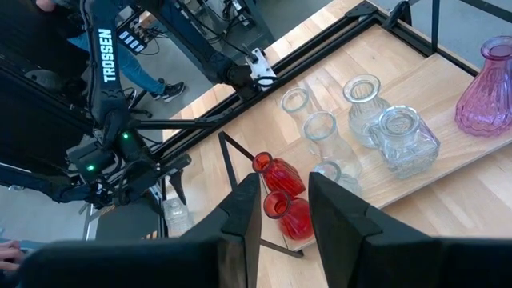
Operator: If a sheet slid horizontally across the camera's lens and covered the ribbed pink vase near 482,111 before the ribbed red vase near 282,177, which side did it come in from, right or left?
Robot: right
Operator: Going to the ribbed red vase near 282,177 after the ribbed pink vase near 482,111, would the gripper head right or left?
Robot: left
